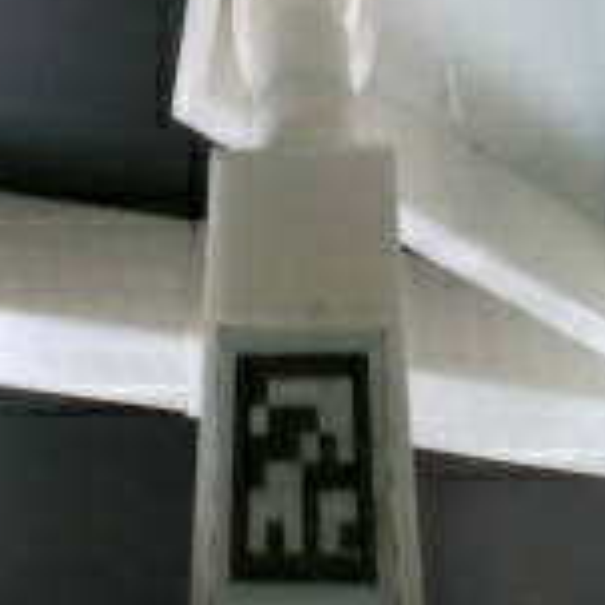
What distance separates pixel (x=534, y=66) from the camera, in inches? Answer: 7.1 inches
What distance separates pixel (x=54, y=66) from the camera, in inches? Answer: 7.2 inches
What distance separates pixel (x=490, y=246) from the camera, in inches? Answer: 6.9 inches
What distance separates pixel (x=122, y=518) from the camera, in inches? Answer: 10.9 inches
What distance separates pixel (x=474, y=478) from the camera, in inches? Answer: 10.1 inches
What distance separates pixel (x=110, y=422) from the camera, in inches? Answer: 9.8 inches
